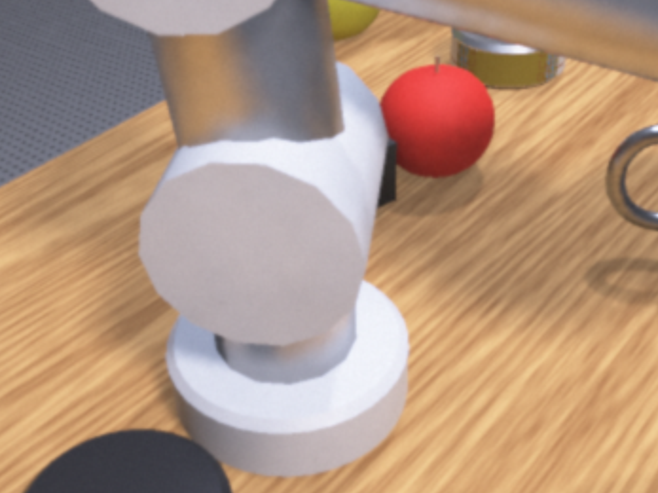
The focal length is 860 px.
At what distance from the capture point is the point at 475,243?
494 mm

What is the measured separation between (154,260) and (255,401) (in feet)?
0.262

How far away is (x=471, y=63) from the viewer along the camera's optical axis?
0.638m

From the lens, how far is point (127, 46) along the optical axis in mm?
2667

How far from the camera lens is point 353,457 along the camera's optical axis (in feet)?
1.205

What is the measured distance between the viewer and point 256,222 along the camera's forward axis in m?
0.295

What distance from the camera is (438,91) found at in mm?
508

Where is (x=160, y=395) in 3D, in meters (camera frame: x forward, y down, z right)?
(0.406, 0.071, -0.081)

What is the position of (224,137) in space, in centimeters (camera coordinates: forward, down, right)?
(29.2, -3.7, -3.6)

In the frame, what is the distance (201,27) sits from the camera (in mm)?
254

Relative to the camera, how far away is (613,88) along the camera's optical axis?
0.636 metres

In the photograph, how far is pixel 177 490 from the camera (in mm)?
320

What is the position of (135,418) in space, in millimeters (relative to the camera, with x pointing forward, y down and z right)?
(395, 80, -90)
